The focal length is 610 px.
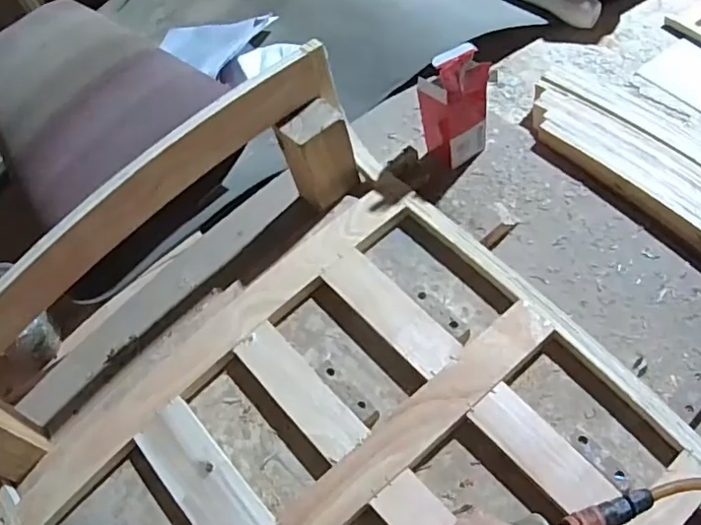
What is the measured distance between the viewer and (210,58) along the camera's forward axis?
100.9 centimetres

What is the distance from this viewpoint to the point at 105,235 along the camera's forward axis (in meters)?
0.630

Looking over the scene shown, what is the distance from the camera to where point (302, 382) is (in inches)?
24.44

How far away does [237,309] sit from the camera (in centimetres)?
69.8

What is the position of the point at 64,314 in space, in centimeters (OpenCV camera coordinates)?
(-40.2, 5.6, 78.3)

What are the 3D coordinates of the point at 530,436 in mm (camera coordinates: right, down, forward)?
(173, 164, 546)

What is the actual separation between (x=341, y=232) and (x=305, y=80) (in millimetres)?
188

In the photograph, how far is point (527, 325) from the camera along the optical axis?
2.011 ft

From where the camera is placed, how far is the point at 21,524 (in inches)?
23.37

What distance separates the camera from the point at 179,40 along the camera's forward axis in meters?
1.166

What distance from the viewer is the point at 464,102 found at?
699 mm

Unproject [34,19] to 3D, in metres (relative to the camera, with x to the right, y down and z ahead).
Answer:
(-0.685, -0.562, 1.121)

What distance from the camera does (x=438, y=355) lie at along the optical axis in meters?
0.611

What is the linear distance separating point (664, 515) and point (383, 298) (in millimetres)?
369
